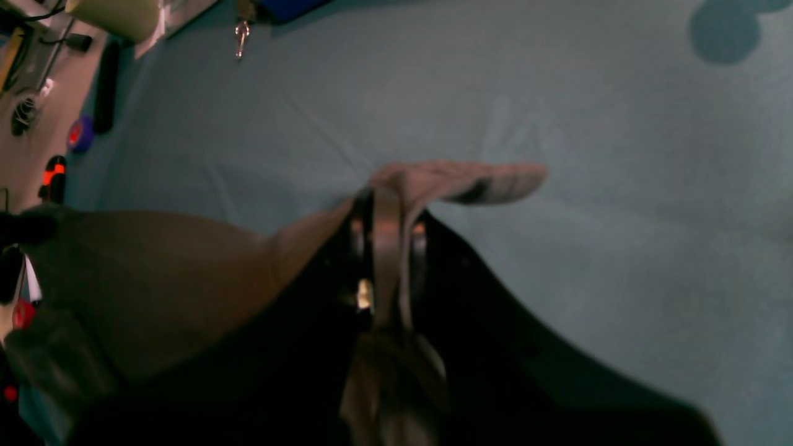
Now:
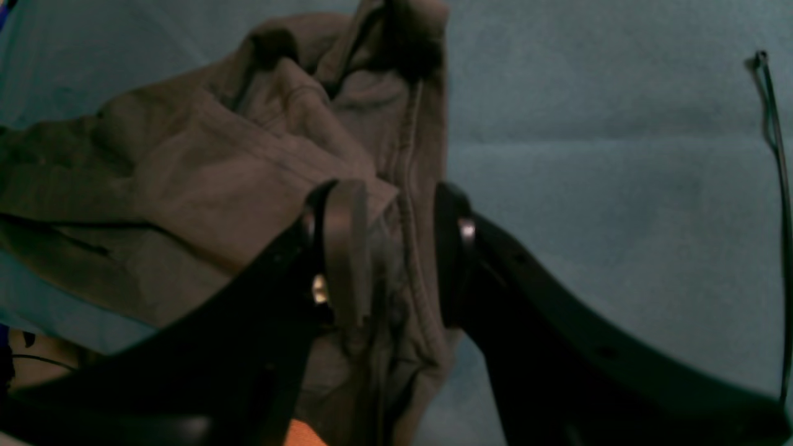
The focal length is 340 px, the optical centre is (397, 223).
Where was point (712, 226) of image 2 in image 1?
out of view
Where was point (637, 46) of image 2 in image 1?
out of view
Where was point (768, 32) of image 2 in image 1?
out of view
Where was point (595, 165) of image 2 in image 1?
out of view
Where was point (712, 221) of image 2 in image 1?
out of view
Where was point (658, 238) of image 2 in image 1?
out of view
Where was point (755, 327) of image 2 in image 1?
out of view
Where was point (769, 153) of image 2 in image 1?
out of view
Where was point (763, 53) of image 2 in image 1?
out of view
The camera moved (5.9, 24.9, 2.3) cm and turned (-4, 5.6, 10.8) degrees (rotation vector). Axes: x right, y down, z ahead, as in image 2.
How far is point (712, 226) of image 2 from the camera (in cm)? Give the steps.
In image 1: out of view, so can't triangulate
Depth ≈ 13.9 cm
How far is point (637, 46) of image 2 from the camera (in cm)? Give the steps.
In image 1: out of view, so can't triangulate
Depth ≈ 14.9 cm
